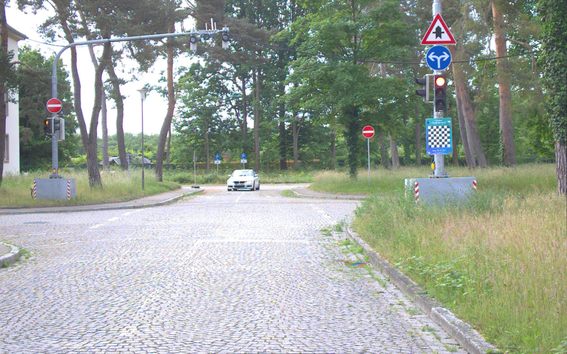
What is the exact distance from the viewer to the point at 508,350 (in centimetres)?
816

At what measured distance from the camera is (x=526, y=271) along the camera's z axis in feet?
31.8

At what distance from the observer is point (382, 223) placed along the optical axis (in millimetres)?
20477

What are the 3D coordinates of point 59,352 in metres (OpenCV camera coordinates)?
(-1.82, 1.47, 8.31)

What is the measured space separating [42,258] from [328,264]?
5.46m

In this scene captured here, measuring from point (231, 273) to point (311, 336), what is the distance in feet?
16.4

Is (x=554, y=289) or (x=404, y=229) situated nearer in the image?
(x=554, y=289)

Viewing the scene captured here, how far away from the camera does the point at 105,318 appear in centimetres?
1009

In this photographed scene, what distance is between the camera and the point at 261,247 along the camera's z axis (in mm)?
18674

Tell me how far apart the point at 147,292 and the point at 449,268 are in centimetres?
359

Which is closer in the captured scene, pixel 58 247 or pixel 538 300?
pixel 538 300

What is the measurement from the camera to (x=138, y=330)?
933 centimetres

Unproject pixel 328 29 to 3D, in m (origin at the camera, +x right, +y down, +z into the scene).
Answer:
(2.32, -7.16, 50.44)

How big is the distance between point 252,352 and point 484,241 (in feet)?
15.3

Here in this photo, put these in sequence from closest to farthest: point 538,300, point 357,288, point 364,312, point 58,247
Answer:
point 538,300, point 364,312, point 357,288, point 58,247

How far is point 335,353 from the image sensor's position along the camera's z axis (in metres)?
8.30

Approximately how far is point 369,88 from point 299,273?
3748 cm

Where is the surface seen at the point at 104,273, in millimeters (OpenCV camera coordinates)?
(-2497, 1402, 14279)

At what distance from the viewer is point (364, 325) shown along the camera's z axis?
993 centimetres

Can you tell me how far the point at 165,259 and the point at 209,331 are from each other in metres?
6.84

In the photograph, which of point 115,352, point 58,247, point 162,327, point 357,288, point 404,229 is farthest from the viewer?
point 58,247

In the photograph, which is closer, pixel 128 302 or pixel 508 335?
pixel 508 335

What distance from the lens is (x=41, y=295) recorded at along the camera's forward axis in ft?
39.8
